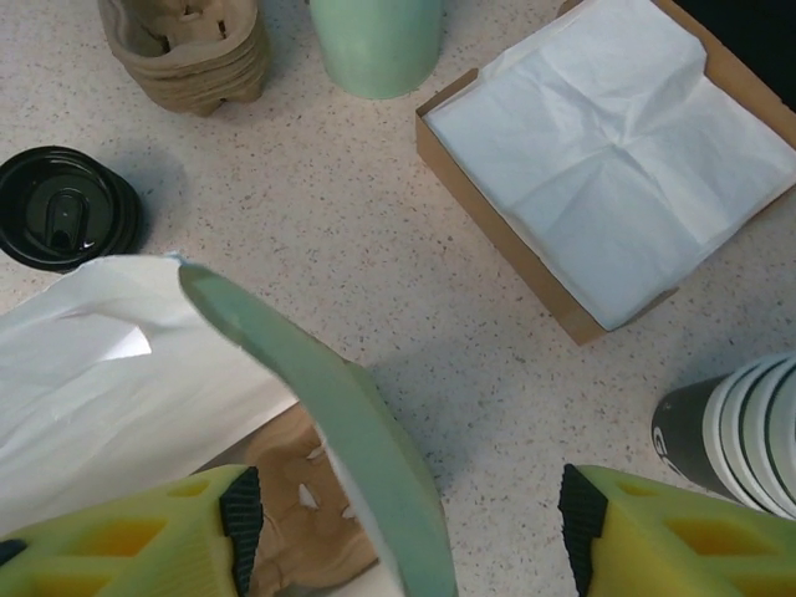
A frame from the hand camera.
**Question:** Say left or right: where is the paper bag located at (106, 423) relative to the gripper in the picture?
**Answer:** Left.

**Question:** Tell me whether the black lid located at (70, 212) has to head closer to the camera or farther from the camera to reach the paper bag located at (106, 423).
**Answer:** Closer.

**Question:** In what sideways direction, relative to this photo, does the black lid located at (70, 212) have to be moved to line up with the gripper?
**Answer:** Right.

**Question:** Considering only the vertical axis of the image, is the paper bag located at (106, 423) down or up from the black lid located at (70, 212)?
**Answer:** Down.

